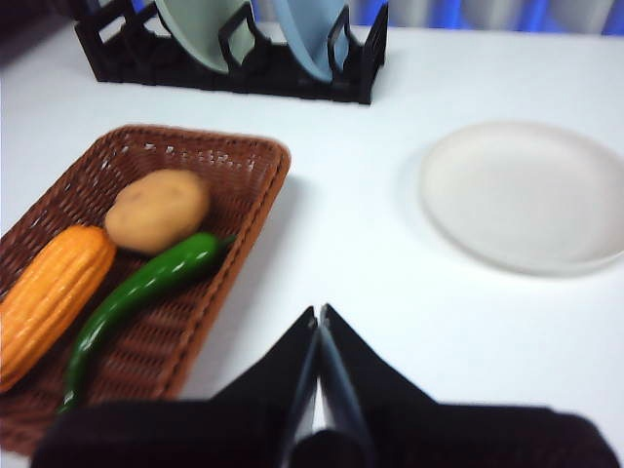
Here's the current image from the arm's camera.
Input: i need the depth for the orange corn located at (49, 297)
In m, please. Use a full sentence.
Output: The camera is separated from the orange corn located at (49, 297) by 0.307 m.
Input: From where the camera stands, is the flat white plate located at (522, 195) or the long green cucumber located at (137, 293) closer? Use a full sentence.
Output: Looking at the flat white plate located at (522, 195) and the long green cucumber located at (137, 293), the camera sits closer to the long green cucumber.
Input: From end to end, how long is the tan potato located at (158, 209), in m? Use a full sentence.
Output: The true length of the tan potato located at (158, 209), not its pixel size, is 0.088 m.
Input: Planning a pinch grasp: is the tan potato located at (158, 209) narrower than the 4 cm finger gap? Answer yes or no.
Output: No
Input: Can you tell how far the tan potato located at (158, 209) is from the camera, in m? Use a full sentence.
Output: From the viewpoint of this photo, the tan potato located at (158, 209) is 0.346 m away.
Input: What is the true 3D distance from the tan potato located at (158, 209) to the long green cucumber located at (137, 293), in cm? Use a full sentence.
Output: The real-world distance between the tan potato located at (158, 209) and the long green cucumber located at (137, 293) is approximately 6.7 cm.
